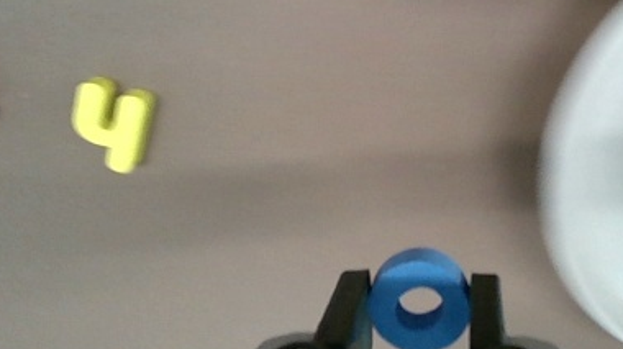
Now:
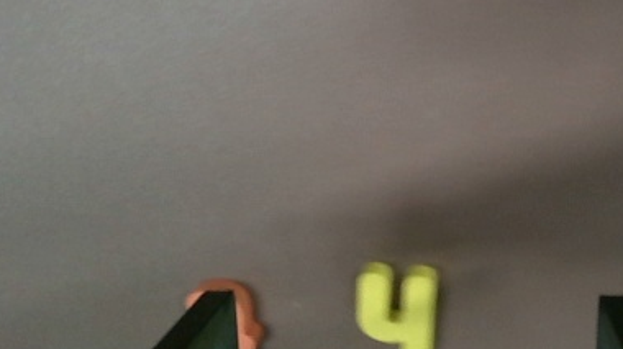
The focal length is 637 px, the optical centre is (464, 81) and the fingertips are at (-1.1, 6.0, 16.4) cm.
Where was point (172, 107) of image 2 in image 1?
out of view
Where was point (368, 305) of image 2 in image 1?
[84, 110]
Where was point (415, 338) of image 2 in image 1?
[122, 146]
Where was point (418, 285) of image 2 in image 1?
[134, 105]
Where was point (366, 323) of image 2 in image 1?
[79, 124]
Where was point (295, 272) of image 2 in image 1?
[29, 66]
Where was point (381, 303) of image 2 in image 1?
[97, 111]
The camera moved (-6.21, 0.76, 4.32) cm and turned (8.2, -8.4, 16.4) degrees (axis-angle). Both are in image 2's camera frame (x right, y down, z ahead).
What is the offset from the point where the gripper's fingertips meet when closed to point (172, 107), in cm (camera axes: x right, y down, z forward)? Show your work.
Same point in image 1: out of view, so can't triangulate
Depth by eye ≈ 19.6 cm
Right of the camera = (x - centre x) · depth / focal length = (172 - 464) · 19.6 / 637 = -9.0 cm
Down from the camera = (y - centre y) · depth / focal length = (107 - 81) · 19.6 / 637 = 0.8 cm
From the fingertips = (right, down, depth) - fingertips = (-9.0, 0.8, 19.6) - (-1.1, 6.0, 16.4) = (-7.9, -5.2, 3.2) cm
Would closing now pinch that exact spot? no
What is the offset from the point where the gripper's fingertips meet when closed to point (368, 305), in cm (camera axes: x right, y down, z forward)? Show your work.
Same point in image 1: (84, 110)
Lens distortion: small
Corrected for the turn = (84, 110) rotated by (-8.2, 8.4, -16.4) degrees = (226, 286)
Shift in x = 226 - 368 = -142 px
Pixels from centre = 226 - 464 = -238 px
Depth = (focal length · move right - pixels from centre · move ahead) / shift = (637 · (-6.21) - (-238) · 4.32) / (-142) = (-3955.77 - (-1028.16)) / (-142) = -2927.61 / (-142) = 20.6 cm
Right of the camera = (x - centre x) · depth / focal length = (368 - 464) · 20.6 / 637 = -3.1 cm
Down from the camera = (y - centre y) · depth / focal length = (305 - 81) · 20.6 / 637 = 7.2 cm
From the fingertips = (right, down, depth) - fingertips = (-3.1, 7.2, 20.6) - (-1.1, 6.0, 16.4) = (-2.0, 1.2, 4.2) cm
Would closing now pinch that exact spot? no
